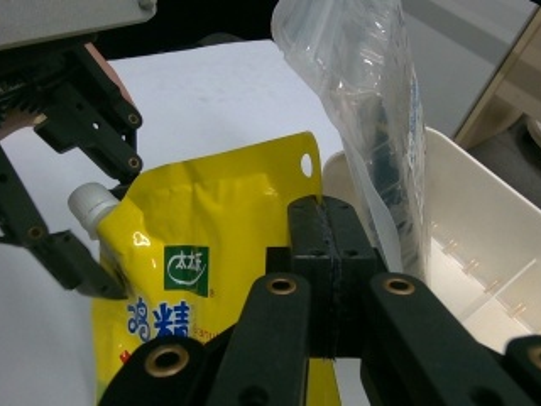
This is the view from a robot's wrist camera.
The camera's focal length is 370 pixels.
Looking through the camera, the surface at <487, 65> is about 48in away.
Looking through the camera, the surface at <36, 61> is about 5in away.
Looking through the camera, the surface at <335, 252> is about 3in away.
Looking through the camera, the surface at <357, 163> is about 6in away.
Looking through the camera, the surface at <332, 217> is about 4in away.
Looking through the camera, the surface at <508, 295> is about 12in away.
